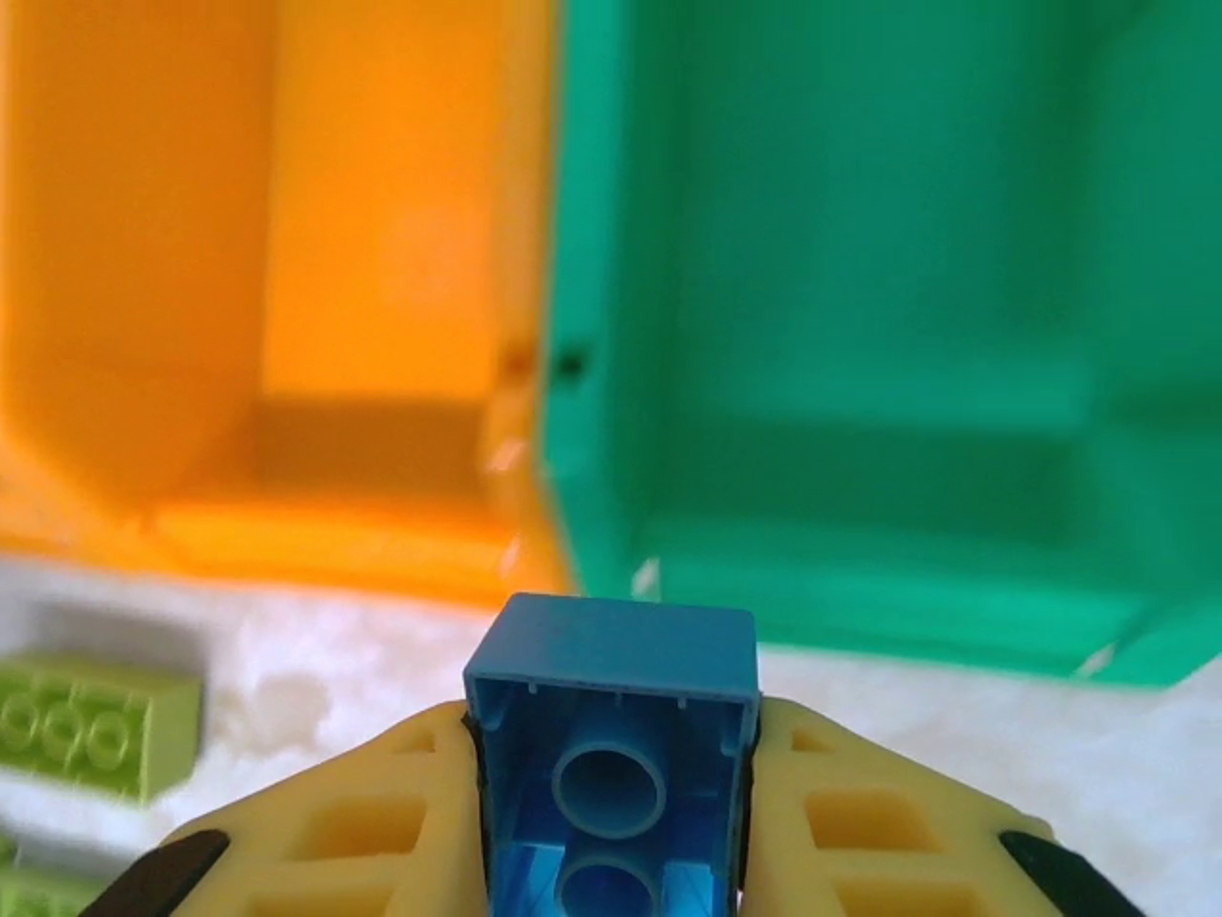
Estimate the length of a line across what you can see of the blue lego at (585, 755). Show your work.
Physical size ≈ 2.8 cm
Edges: (482, 755), (749, 755)
Size in pixels = 749 − 482 = 267 px
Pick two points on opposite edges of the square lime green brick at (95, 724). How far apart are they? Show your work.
Physical size ≈ 3.5 cm
Edges: (86, 784), (106, 664)
Size in pixels = √((106 − 86)² + (784 − 664)²) = 122 px
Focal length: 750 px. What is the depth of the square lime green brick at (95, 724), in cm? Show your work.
Depth = focal length × physical size / size in pixels = 750 × 3.5 / 122 = 21.5 cm
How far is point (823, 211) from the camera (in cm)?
18.8
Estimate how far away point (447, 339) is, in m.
0.210
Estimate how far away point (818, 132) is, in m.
0.188
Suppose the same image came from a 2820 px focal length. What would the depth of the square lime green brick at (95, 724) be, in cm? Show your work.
Depth = focal length × physical size / size in pixels = 2820 × 3.5 / 122 = 80.9 cm
